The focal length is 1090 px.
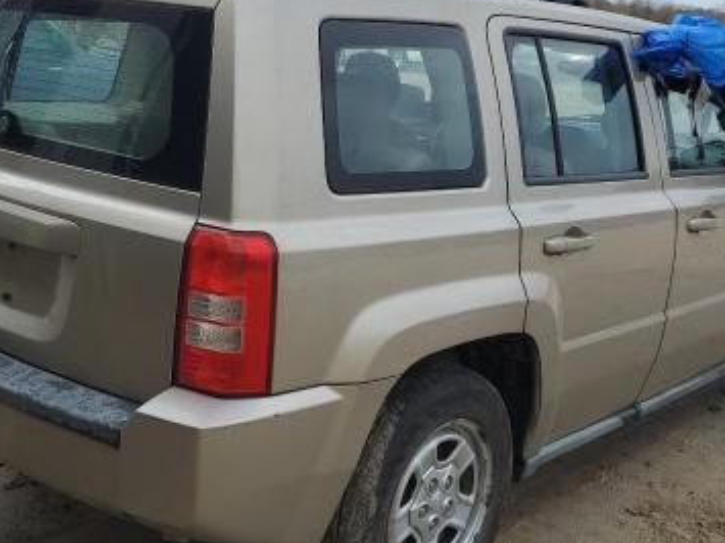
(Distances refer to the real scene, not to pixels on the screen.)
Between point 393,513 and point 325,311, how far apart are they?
0.72 metres

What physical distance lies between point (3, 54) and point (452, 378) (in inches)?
63.7

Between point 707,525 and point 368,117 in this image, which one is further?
point 707,525

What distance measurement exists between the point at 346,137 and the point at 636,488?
227cm

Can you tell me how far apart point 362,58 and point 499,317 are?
835 millimetres

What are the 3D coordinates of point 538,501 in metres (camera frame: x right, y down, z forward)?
(0.67, 0.87, 4.15)

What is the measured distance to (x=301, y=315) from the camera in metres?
2.58

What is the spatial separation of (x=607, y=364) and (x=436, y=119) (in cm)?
121

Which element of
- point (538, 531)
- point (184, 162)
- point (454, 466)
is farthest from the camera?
point (538, 531)

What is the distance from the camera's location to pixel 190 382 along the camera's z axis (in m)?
2.56

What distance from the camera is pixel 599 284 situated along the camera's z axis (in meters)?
3.57

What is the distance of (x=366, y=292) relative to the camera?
273 centimetres

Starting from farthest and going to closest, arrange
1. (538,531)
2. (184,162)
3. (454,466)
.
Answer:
(538,531), (454,466), (184,162)

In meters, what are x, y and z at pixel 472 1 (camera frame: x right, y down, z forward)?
(0.33, -0.80, 3.21)

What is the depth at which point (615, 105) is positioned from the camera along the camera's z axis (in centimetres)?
381

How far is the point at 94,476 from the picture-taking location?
2.66 m

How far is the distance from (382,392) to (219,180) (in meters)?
0.71

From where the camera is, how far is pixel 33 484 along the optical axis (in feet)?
12.9

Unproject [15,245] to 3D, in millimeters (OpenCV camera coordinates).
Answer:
(-934, -69, 2898)

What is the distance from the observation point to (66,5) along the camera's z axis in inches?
116

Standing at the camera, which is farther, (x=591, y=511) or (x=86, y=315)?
(x=591, y=511)

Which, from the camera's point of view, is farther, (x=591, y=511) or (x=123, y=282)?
(x=591, y=511)

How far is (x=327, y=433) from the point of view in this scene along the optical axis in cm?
269
